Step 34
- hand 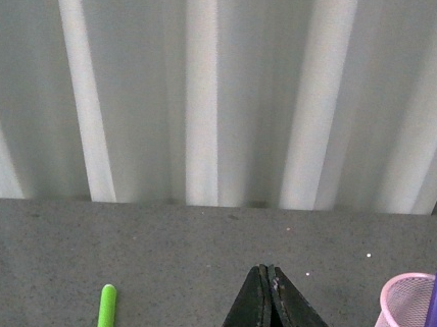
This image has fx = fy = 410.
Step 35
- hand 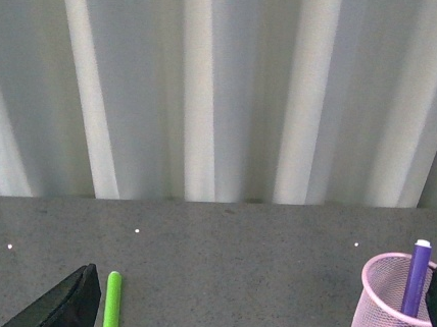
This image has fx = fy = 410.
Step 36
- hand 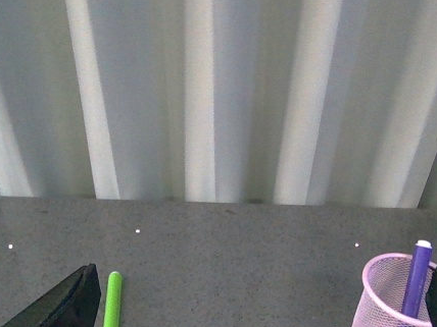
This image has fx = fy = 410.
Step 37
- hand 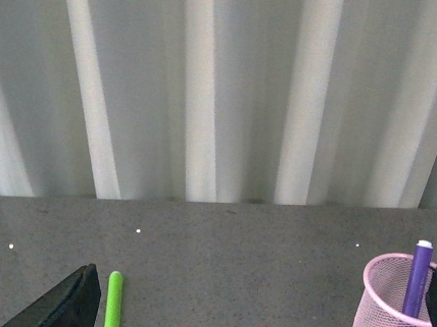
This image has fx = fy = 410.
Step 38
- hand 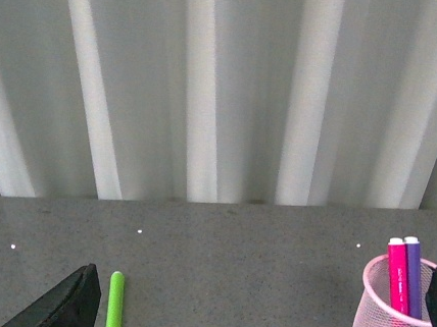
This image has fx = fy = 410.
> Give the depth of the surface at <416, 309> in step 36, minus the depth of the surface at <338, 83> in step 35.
-19.7 cm.
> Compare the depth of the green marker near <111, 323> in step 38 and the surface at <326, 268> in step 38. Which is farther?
The surface at <326, 268> in step 38.
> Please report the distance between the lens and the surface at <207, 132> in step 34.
55.4 cm.
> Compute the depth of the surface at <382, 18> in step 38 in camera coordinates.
56.3 cm.
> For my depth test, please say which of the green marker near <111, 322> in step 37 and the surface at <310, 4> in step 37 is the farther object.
The surface at <310, 4> in step 37.
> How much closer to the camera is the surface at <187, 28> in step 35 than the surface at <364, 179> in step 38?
14.6 cm.
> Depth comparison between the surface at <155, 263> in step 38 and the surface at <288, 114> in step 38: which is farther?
The surface at <288, 114> in step 38.
